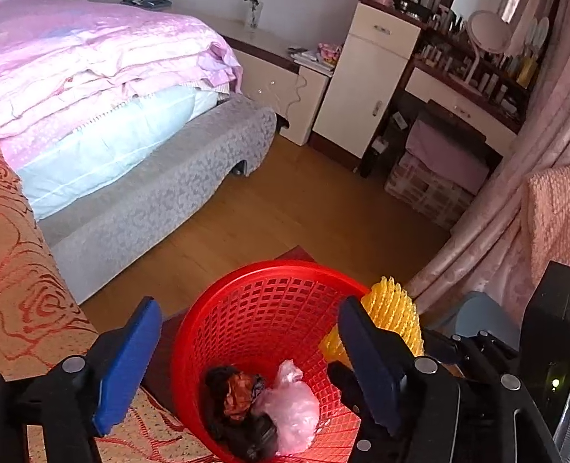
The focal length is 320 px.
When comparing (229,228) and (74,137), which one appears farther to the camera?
(229,228)

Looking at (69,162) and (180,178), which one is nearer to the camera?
(69,162)

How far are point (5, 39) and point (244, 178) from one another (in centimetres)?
98.0

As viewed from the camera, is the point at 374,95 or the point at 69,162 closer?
the point at 69,162

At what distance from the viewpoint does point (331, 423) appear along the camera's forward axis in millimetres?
313

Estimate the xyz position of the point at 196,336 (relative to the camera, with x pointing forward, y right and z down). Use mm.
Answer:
(232, -68, 83)

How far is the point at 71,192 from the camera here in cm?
58.8

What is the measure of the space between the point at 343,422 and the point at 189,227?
0.82 m

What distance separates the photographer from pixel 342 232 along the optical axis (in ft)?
3.91

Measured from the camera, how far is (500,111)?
3.370 ft

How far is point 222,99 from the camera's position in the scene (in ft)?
3.29

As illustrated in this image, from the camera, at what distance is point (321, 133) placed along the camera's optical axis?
1490 mm

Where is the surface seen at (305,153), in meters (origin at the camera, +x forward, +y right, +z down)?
(1.500, 0.102, -0.371)

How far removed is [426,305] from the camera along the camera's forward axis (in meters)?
0.89

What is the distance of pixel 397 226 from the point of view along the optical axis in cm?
131.9

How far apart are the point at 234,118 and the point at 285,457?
3.054ft

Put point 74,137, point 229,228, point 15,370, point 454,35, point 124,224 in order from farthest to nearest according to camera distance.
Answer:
point 454,35 > point 229,228 > point 124,224 > point 74,137 > point 15,370

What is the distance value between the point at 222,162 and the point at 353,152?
735mm

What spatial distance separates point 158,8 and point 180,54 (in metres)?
1.52

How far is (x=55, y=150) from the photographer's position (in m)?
0.51

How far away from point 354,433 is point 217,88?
3.211 feet

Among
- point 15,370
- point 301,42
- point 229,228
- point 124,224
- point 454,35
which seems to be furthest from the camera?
point 301,42

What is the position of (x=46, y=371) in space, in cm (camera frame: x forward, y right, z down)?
(12.4, -12.6, 7.8)
